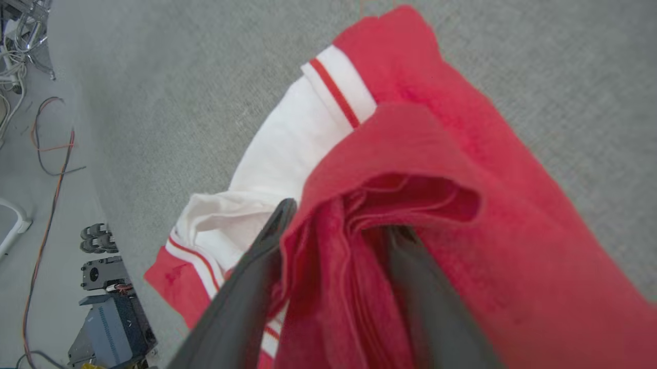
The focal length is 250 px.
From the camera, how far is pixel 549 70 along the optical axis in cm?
9.5

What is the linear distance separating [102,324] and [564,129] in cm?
61.9

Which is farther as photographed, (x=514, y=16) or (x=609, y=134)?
(x=514, y=16)

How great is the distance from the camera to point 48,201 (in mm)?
807

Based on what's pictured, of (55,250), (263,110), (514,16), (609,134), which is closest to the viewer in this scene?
(609,134)

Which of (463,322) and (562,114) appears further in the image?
(562,114)

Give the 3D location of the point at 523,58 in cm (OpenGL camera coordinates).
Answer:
(8.1, 5.2, -10.0)

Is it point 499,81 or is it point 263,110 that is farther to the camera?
point 263,110

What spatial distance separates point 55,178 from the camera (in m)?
0.82

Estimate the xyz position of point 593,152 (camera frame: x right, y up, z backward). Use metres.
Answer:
(0.093, 0.011, -0.084)

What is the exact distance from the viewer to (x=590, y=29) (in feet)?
0.31

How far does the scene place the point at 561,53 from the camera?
9.6cm

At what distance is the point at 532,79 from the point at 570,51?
19mm

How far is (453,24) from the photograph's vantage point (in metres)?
0.11

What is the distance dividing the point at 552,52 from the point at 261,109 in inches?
5.56

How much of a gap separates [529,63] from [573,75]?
0.02 meters

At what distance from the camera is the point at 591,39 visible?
3.65 inches

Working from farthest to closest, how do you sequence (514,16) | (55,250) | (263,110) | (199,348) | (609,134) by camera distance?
(55,250) > (263,110) > (514,16) > (609,134) > (199,348)

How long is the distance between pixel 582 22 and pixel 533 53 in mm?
23

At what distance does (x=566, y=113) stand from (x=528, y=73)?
22mm

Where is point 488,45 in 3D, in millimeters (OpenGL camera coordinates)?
(70, 60, -107)

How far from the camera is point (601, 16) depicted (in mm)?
93

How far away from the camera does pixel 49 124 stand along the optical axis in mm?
882
